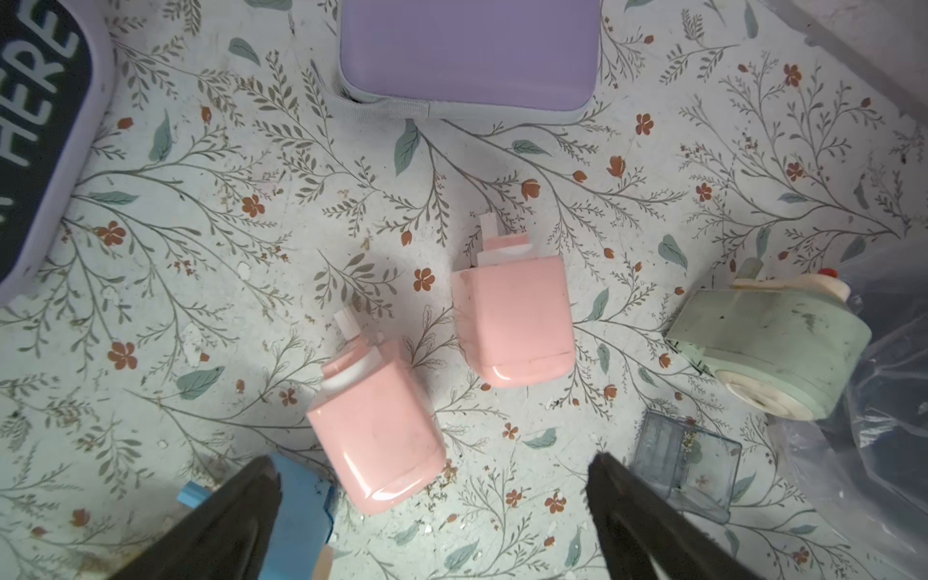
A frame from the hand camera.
**Question:** The purple case seen at (478, 57) — how far ahead of the fingertips along the approach axis? Answer in cm. Reply in plain English.
**Answer:** Along where the gripper points, the separation between its tips and the purple case seen at (478, 57) is 17.1 centimeters.

**Question:** What is the depth gap between the gripper fingertips and the clamped pink sharpener seen at (514, 321), along the approach direction only? Answer in cm. Reply in plain English.
**Answer:** Only counting the approach direction, the clamped pink sharpener seen at (514, 321) is forward of the fingertip plane by 7.9 centimeters.

**Question:** Looking down from my wrist, is the clamped pink sharpener seen at (514, 321) off to my left?
**Answer:** No.

**Question:** The gripper needs to line up with the purple case seen at (478, 57); what side-to-side move does that take? Answer in cm. Reply in plain English.
**Answer:** The horizontal offset in the image from the tool tip to the purple case seen at (478, 57) is 2.3 centimeters to the right.

